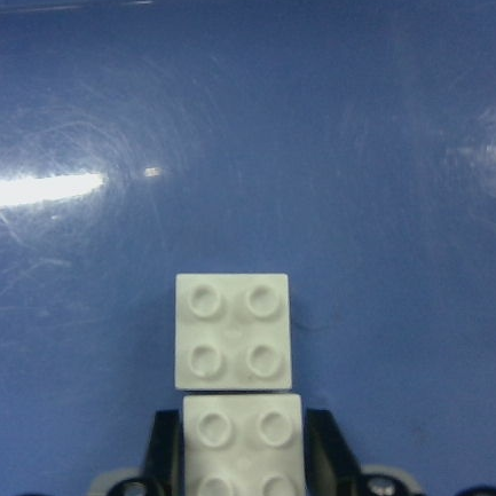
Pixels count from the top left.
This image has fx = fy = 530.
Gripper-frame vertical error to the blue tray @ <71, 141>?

up by 9.2 cm

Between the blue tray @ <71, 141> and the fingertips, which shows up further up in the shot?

the blue tray @ <71, 141>

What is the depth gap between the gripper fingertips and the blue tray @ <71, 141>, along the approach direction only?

2.9 cm

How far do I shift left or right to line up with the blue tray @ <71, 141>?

left by 5.6 cm

